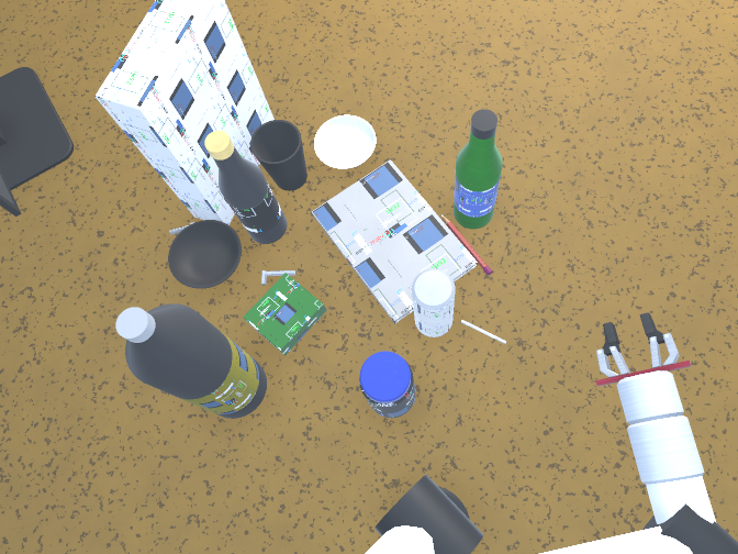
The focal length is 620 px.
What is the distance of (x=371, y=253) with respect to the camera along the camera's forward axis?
89.5 cm

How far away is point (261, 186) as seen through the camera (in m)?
0.811

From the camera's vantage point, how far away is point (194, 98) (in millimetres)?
762

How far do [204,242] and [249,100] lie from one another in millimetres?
220

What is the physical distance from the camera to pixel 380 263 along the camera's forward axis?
2.913ft

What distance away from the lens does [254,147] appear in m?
0.886

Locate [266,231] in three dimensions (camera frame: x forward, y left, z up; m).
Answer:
(0.896, 0.148, 0.066)

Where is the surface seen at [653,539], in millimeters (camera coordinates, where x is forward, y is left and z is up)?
(598, -282, -259)

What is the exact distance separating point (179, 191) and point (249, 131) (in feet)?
0.453

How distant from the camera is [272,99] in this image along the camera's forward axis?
102.7 centimetres

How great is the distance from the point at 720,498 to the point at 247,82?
82.4 centimetres

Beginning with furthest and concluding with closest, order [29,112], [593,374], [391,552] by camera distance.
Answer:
[29,112], [593,374], [391,552]

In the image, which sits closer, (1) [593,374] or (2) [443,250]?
(1) [593,374]

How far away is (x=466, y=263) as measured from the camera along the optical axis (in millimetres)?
874

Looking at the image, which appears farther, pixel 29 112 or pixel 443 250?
pixel 29 112

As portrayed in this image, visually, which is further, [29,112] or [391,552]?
[29,112]

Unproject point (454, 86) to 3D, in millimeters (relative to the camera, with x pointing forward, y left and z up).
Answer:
(1001, -139, 311)

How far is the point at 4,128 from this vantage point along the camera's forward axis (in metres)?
1.048

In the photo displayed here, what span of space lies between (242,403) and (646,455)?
48.2cm

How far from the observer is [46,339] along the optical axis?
91.6 centimetres

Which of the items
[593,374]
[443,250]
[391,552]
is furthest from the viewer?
[443,250]

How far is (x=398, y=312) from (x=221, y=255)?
28.3 cm

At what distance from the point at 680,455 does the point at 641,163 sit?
18.52 inches
